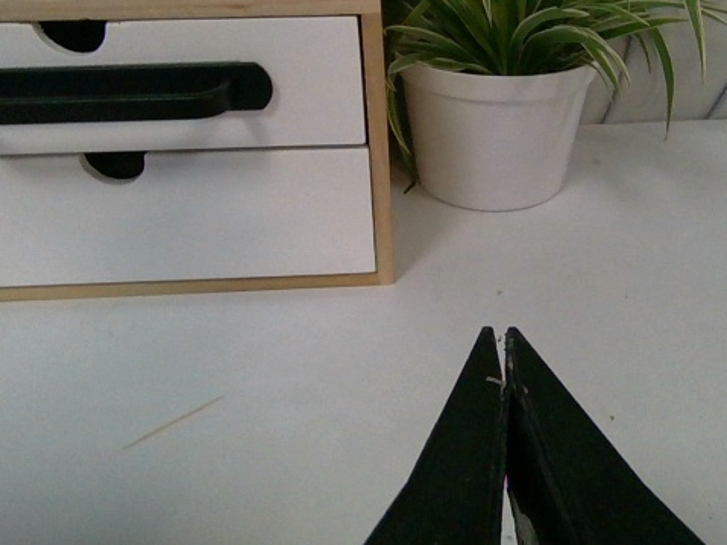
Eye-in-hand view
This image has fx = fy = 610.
Distance, please: fingertips to the white pot seen at (492, 135). 39.6 cm
